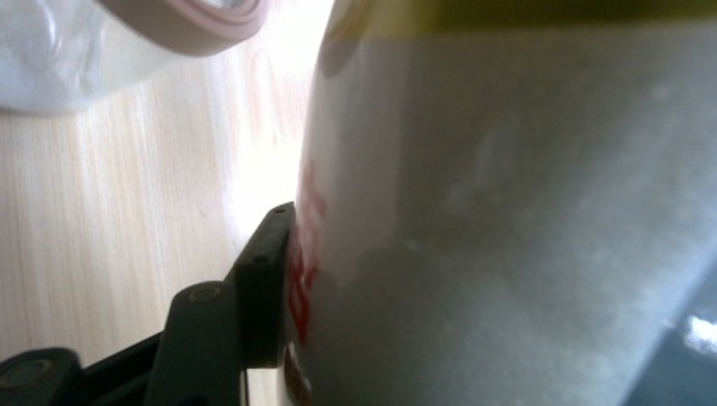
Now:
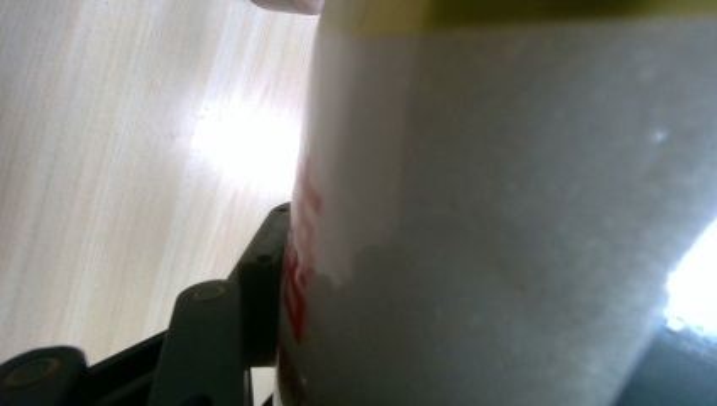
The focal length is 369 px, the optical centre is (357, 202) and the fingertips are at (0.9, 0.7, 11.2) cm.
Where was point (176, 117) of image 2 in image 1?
[200, 197]
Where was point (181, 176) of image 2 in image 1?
[228, 247]
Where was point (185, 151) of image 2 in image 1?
[221, 223]
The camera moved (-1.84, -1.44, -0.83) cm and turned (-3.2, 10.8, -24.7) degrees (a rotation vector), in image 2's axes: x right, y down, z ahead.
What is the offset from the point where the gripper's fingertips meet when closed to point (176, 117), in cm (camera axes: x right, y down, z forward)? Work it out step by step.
Match in image 1: (200, 197)
Lens distortion: small
With the camera's turn undone = (200, 197) rotated by (3.2, -10.8, 24.7) degrees = (134, 87)
Parallax in x = 134 − 176 = -42 px
Pixels from centre = 134 − 357 = -223 px
Depth = (focal length × move right − pixels from centre × move ahead) ÷ parallax = (369 × (-1.84) − (-223) × (-0.83)) ÷ (-42) = (-678.96 − 185.09) ÷ (-42) = -864.05 ÷ (-42) = 20.6 cm
Right of the camera = (x − centre x) × depth ÷ focal length = (176 − 357) × 20.6 ÷ 369 = -10.1 cm
Down from the camera = (y − centre y) × depth ÷ focal length = (117 − 202) × 20.6 ÷ 369 = -4.7 cm
Offset = (right, down, depth) − fingertips = (-10.1, -4.7, 20.6) − (0.9, 0.7, 11.2) = (-11.0, -5.4, 9.4) cm
Would closing now pinch that exact spot? no
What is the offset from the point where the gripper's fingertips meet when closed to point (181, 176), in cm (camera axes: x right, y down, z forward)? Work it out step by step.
Match in image 1: (228, 247)
Lens distortion: small
With the camera's turn undone = (228, 247) rotated by (3.2, -10.8, 24.7) degrees = (142, 151)
Parallax in x = 142 − 181 = -39 px
Pixels from centre = 142 − 357 = -215 px
Depth = (focal length × move right − pixels from centre × move ahead) ÷ parallax = (369 × (-1.84) − (-215) × (-0.83)) ÷ (-39) = (-678.96 − 178.45) ÷ (-39) = -857.41 ÷ (-39) = 22.0 cm
Right of the camera = (x − centre x) × depth ÷ focal length = (181 − 357) × 22.0 ÷ 369 = -10.5 cm
Down from the camera = (y − centre y) × depth ÷ focal length = (176 − 202) × 22.0 ÷ 369 = -1.6 cm
Offset = (right, down, depth) − fingertips = (-10.5, -1.6, 22.0) − (0.9, 0.7, 11.2) = (-11.4, -2.3, 10.8) cm
Would closing now pinch that exact spot? no
